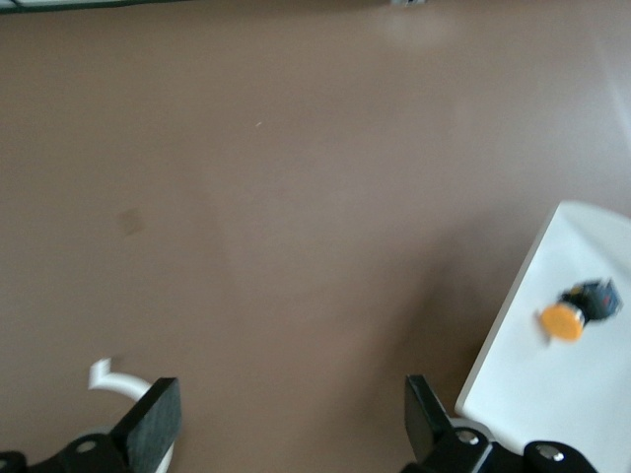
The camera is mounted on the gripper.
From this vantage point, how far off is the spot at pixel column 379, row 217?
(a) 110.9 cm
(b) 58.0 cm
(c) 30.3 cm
b
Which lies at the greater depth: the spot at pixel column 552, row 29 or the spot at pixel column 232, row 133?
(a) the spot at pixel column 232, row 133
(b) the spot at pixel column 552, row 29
b
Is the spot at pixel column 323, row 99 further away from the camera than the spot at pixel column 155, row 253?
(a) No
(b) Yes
b
